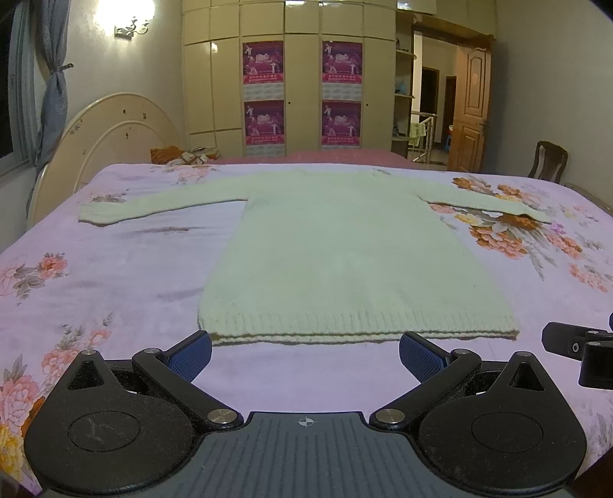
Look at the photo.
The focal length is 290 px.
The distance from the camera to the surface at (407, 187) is 25.7 in.
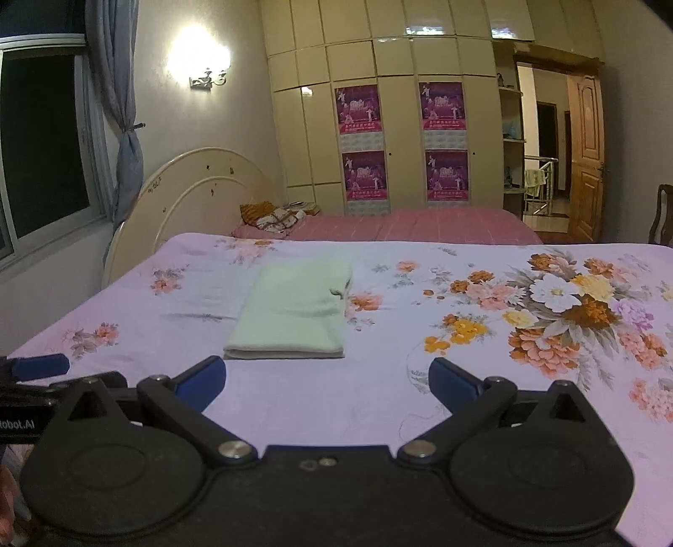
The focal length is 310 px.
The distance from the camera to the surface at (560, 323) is 16.9 in.
